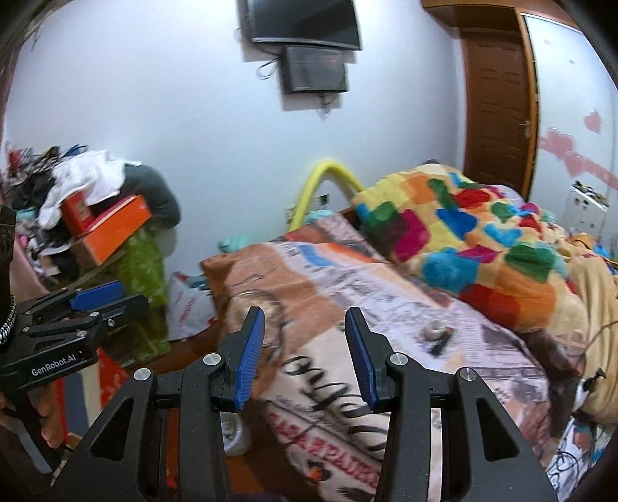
Q: closest to cam between the point at (425, 230) and the point at (299, 176)?
A: The point at (425, 230)
Q: closest to cam between the point at (494, 193) and the point at (448, 135)?
A: The point at (494, 193)
Q: closest to cam between the point at (226, 146) and the point at (148, 267)?
A: The point at (148, 267)
Q: distance camera the point at (152, 212)
A: Roughly 87.0 cm
Q: Kindly provide the distance between the point at (299, 176) and the point at (226, 146).
A: Roughly 47.9 cm
Q: Give me the direct distance from the point at (425, 230) to the point at (148, 267).
A: Roughly 94.4 cm
Q: What's the as-the-crow-flies distance from the point at (152, 212) to the point at (494, 193)?
A: Roughly 145.9 cm
